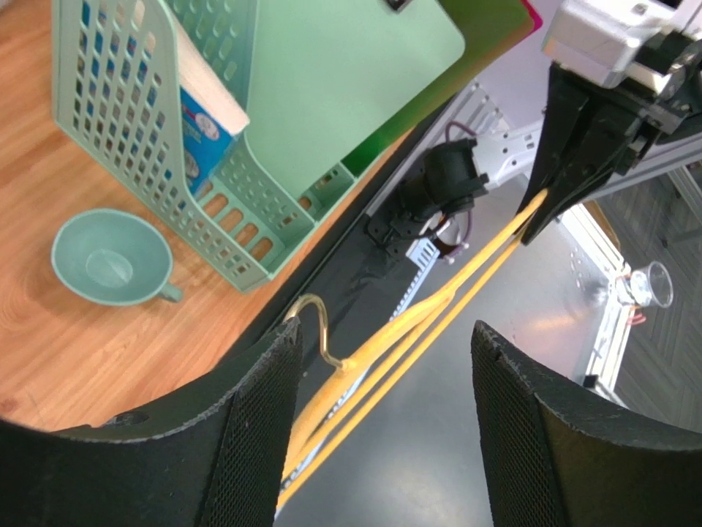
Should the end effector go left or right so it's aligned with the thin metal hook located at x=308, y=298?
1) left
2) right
1
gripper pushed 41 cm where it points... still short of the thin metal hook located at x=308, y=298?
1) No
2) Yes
1
